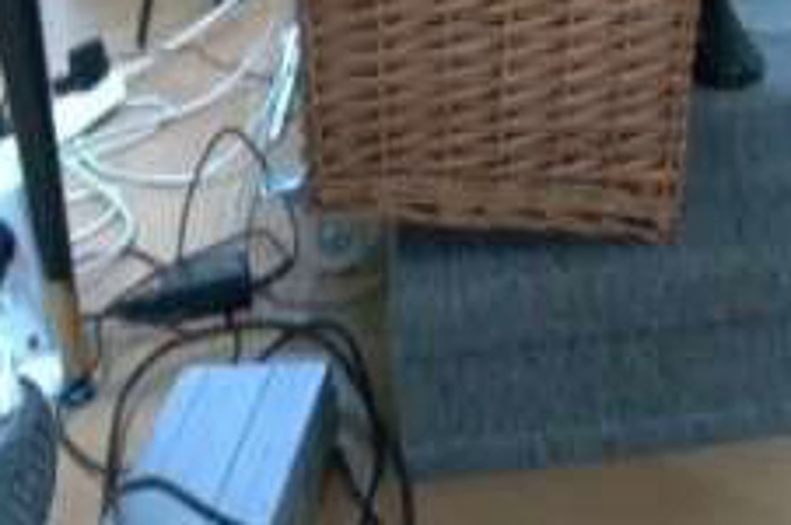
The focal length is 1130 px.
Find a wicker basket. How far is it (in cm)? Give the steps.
Pixel: (491, 47)
Opposite edges: (306, 54), (686, 80)
Size in pixels = √((686 - 306)² + (80 - 54)²) = 381 px
Physical size ≈ 28.3 cm
Depth = focal length · physical size / size in pixels = 1130 · 28.3 / 381 = 83.9 cm
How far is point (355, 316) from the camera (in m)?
1.099
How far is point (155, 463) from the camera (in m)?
0.868
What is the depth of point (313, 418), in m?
0.895
